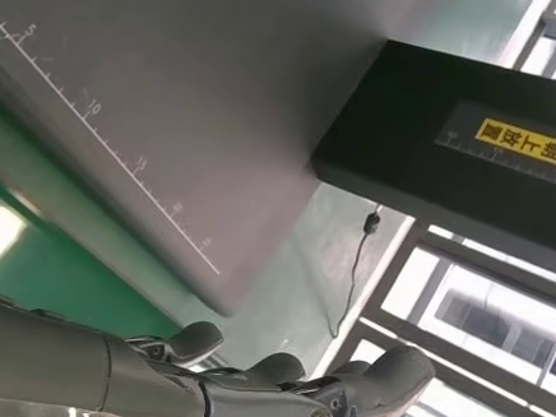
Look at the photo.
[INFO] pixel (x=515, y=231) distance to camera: 32 cm
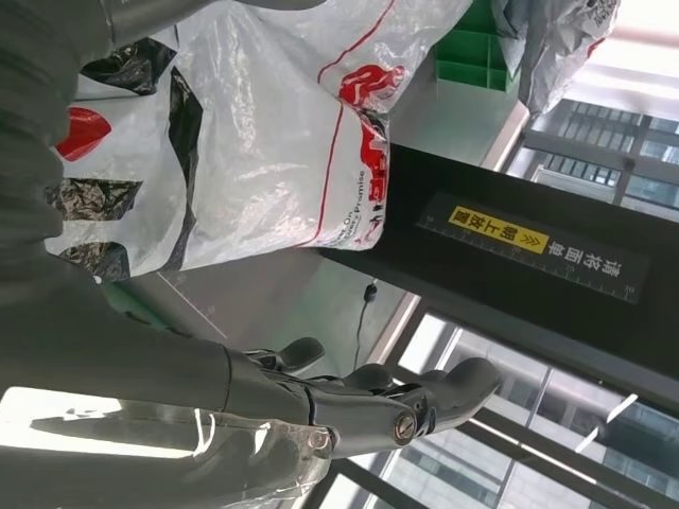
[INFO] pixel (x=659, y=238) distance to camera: 30 cm
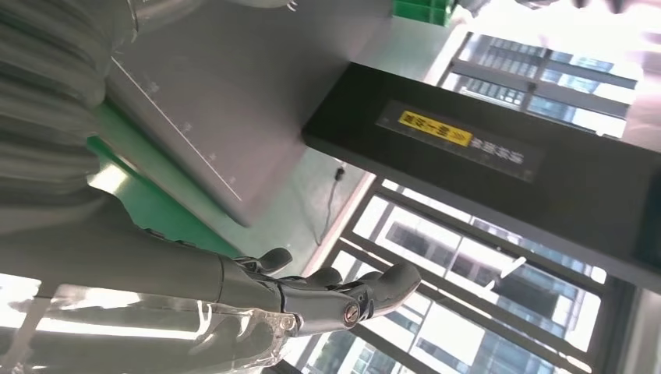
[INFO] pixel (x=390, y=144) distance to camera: 35 cm
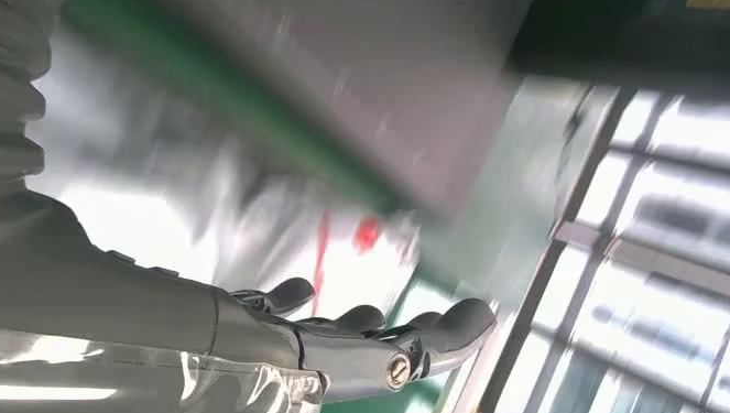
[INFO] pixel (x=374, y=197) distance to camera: 30 cm
